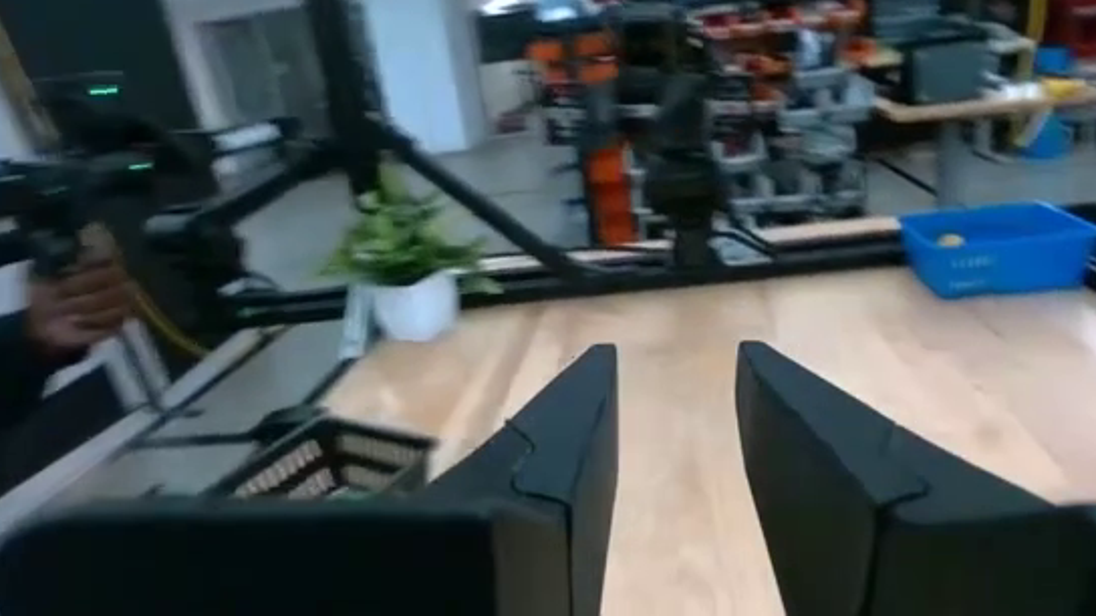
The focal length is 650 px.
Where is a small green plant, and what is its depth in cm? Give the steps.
Pixel: (393, 250)
Edges: (357, 220), (491, 291)
Span in pixels = sqrt((491 - 357)^2 + (291 - 220)^2) = 152 px
Real span: about 15.8 cm
Distance from the camera = focal length * real span / span in pixels = 650 * 15.8 / 152 = 67.6 cm
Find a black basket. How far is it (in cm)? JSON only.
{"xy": [339, 457], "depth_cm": 45.8}
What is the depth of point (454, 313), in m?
0.760
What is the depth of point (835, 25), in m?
2.199
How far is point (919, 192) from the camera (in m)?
3.502
